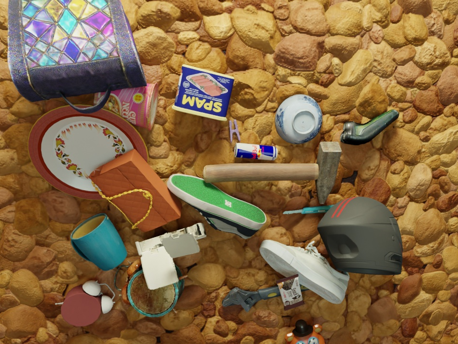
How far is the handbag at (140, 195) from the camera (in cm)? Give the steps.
Edge pixels: (108, 162), (164, 225)
True size across the line of sight ≈ 17.5 cm
Size in the image = √((164 - 108)² + (225 - 162)²) = 84 px
Focal length ≈ 440 px
Depth = focal length · true size / size in the image = 440 · 17.5 / 84 = 91.7 cm
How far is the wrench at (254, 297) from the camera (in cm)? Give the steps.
Edge pixels: (223, 298), (279, 296)
True size across the line of sight ≈ 14.1 cm
Size in the image = √((279 - 223)² + (298 - 296)²) = 56 px
Depth = focal length · true size / size in the image = 440 · 14.1 / 56 = 110.8 cm
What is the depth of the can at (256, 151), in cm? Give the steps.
Edge pixels: (234, 149), (277, 153)
True size across the line of sight ≈ 9.9 cm
Size in the image = √((277 - 234)² + (153 - 149)²) = 43 px
Depth = focal length · true size / size in the image = 440 · 9.9 / 43 = 101.3 cm
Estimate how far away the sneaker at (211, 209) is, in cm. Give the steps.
Edge pixels: (166, 182), (259, 229)
True size across the line of sight ≈ 23.3 cm
Size in the image = √((259 - 166)² + (229 - 182)²) = 104 px
Depth = focal length · true size / size in the image = 440 · 23.3 / 104 = 98.6 cm
